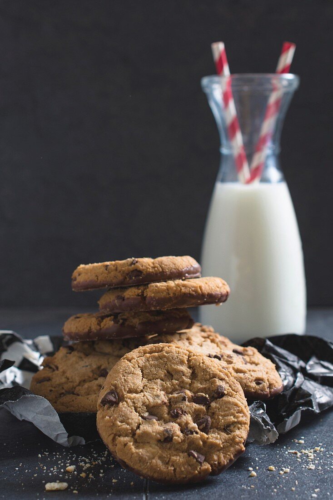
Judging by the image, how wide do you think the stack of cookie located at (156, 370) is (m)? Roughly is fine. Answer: approx. 0.13 m
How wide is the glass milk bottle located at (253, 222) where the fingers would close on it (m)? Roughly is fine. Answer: approx. 0.06 m
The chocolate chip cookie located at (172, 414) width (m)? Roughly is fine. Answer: approx. 0.07 m
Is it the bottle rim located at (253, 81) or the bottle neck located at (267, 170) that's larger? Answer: the bottle rim
